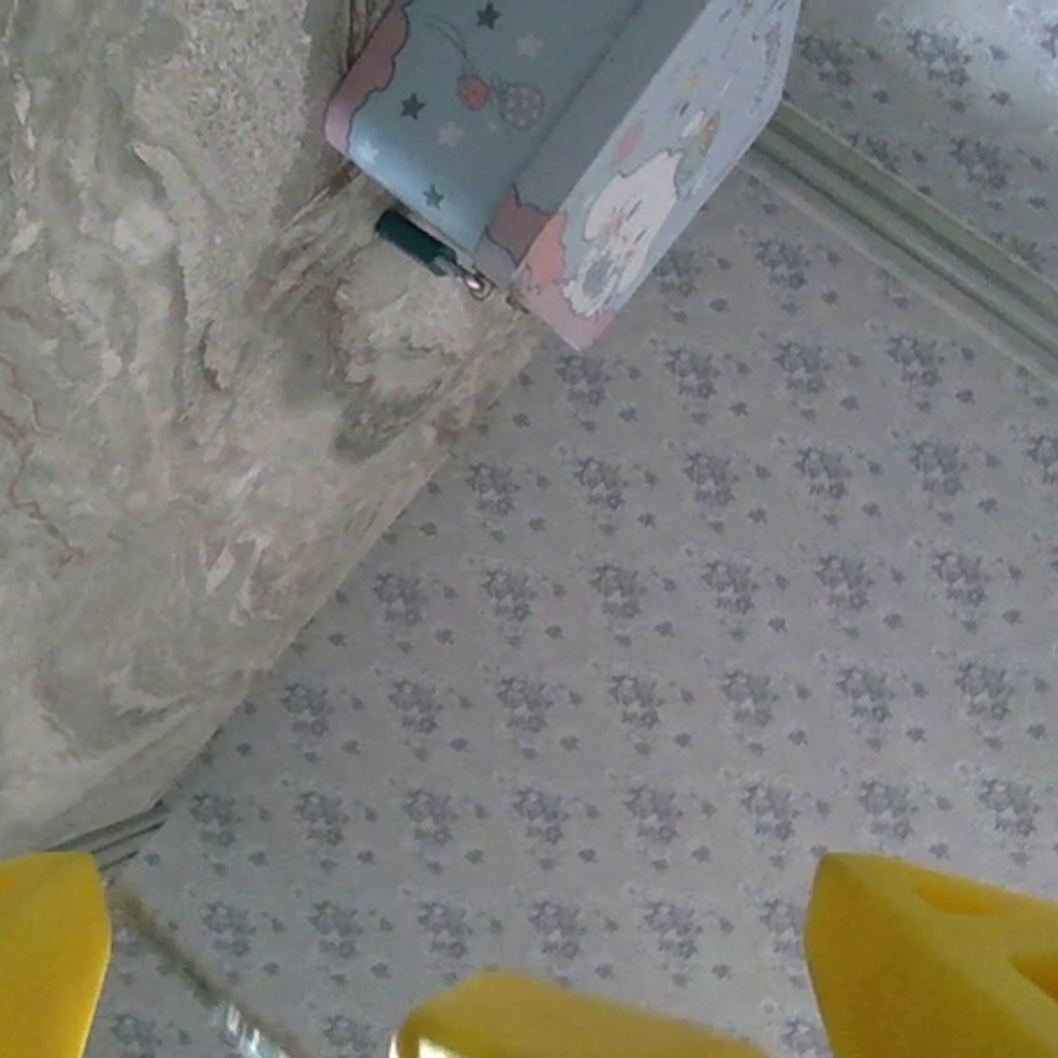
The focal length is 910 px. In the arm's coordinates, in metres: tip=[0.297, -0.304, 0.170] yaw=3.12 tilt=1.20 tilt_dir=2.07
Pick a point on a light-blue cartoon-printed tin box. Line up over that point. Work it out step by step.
Light-blue cartoon-printed tin box: at (554, 133)
Where the gripper would land: (452, 898)
Offset right in the picture ≈ 0.152 m
Offset up in the picture ≈ -0.115 m (measured in the arm's xy plane; from this camera angle, the point appears above the landing spot)
Picture right, in the arm's axes = (cos(yaw), sin(yaw)) = (cos(3.12), sin(3.12)) = (-1.000, 0.022)
Picture up, in the arm's axes = (-sin(yaw), cos(yaw)) = (-0.022, -1.000)
Move = offset right · picture right + offset up · picture up = 0.152 · (-1.000, 0.022) + (-0.115) · (-0.022, -1.000) = (-0.149, 0.118) m
Goal = tip + move = (0.297, -0.304) + (-0.149, 0.118) = (0.148, -0.186) m
Distance to move = √((-0.149)² + 0.118²) = 0.190 m
Lined up to begin with (within 0.02 m)? 0.190 ≥ 0.02, so no
